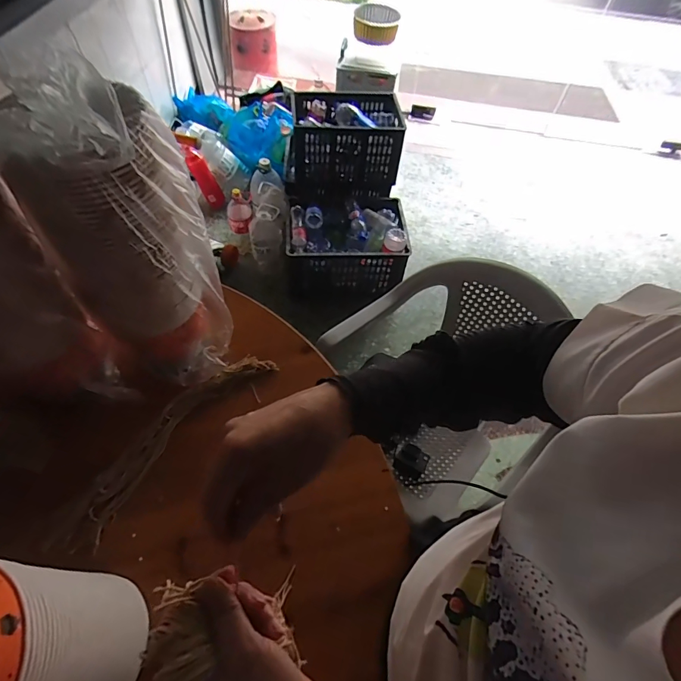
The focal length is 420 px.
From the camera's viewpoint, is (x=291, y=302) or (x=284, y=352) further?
(x=291, y=302)

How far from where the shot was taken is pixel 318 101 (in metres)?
1.72

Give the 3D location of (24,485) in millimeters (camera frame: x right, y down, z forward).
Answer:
(-510, 234, 671)

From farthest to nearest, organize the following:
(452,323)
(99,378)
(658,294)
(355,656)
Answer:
(452,323) → (99,378) → (355,656) → (658,294)

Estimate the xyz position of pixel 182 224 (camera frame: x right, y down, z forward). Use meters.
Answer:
(-0.203, -0.149, 0.534)

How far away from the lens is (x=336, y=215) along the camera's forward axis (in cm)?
174.5

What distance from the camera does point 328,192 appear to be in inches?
72.26

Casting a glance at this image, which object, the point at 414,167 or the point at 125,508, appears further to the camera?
the point at 414,167

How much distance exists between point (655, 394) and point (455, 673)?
0.24 metres

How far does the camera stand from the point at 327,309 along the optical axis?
6.086 feet

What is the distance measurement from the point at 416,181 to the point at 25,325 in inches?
84.79

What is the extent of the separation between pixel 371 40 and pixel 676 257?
73.77 inches

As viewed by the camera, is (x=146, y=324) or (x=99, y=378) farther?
(x=99, y=378)

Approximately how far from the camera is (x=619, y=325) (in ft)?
0.97

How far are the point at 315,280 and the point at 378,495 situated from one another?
1.29 metres

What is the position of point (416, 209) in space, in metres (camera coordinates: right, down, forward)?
(0.407, -0.701, 2.231)

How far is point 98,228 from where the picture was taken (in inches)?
19.01

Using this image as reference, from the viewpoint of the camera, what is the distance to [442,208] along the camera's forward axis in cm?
225.9

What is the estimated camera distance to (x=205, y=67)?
2.34 meters

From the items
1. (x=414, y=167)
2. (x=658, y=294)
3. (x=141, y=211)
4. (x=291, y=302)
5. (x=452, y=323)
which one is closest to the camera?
(x=658, y=294)

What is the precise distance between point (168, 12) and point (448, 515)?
99.05 inches

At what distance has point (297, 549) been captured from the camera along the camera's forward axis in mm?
632

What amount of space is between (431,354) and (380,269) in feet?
4.58
